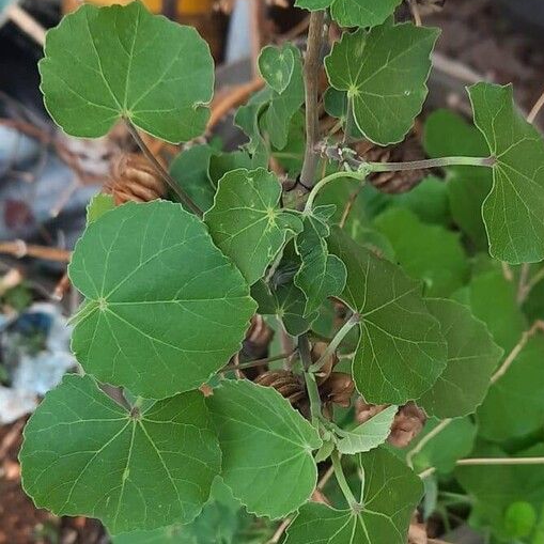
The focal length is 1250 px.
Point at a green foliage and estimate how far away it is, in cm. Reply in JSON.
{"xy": [127, 74], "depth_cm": 31.2}
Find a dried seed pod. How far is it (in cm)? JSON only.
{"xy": [393, 156], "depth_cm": 34.7}
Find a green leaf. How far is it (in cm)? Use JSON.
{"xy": [120, 456], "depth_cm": 30.4}
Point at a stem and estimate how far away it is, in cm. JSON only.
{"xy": [429, 164], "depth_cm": 29.1}
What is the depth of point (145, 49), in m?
0.31
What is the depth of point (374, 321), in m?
0.31
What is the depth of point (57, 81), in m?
0.31
